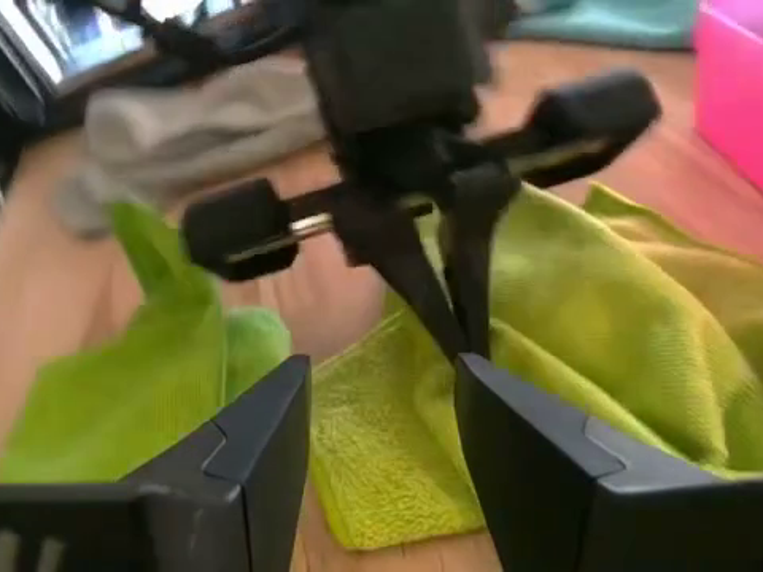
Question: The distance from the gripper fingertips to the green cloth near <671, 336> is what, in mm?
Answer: Around 138 mm, I'd say.

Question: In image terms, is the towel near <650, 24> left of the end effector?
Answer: no

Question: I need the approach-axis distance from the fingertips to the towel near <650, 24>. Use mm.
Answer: 304 mm.

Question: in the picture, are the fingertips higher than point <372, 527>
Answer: Yes.

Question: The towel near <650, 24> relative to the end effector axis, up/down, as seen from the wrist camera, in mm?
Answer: You need 102 mm up.

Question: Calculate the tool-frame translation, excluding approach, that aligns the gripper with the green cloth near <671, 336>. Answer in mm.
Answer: Shift 113 mm right and 27 mm down.

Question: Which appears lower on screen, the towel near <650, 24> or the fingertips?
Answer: The fingertips are lower in the photo.

